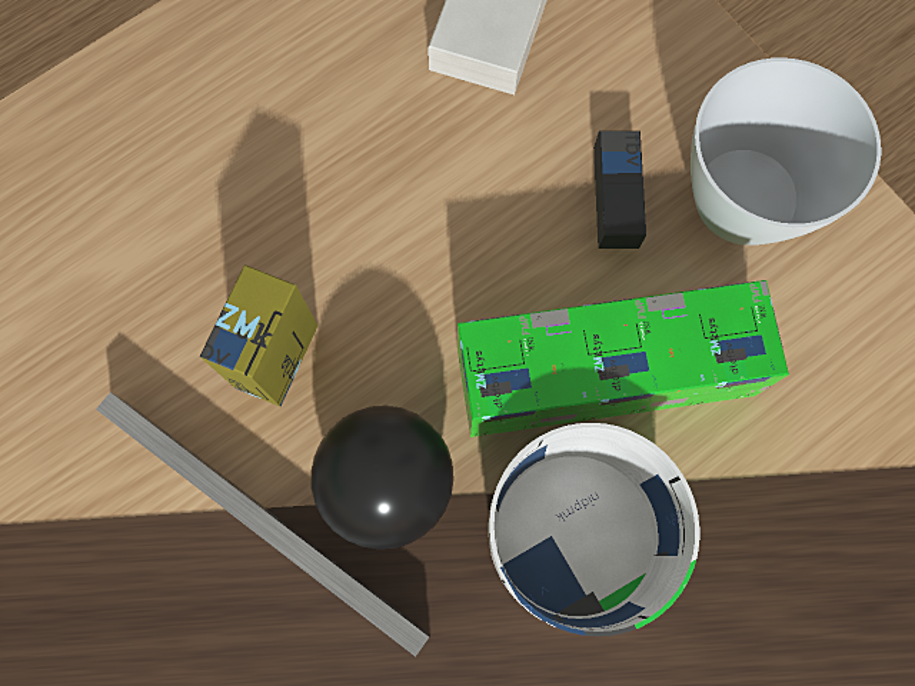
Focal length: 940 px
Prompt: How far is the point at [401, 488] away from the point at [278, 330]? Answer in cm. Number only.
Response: 9.0

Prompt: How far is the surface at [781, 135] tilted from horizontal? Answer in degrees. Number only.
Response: 73

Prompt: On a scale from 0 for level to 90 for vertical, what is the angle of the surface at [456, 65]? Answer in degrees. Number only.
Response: 90

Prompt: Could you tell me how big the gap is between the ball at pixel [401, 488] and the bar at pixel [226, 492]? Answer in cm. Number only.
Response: 1.3

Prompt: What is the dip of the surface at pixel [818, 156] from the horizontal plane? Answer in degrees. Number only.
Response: 74

